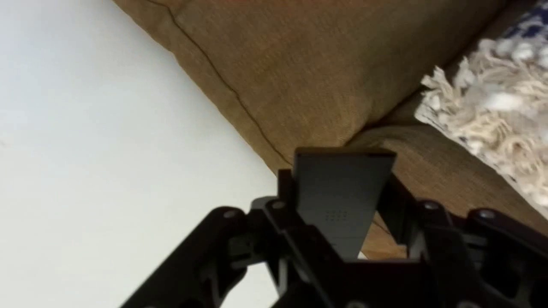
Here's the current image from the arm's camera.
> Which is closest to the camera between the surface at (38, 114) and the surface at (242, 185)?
The surface at (38, 114) sits closer.
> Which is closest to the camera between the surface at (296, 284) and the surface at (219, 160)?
The surface at (296, 284) sits closer.
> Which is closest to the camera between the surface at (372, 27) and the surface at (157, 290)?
The surface at (157, 290) sits closer.
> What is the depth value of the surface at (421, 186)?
397 millimeters from the camera.
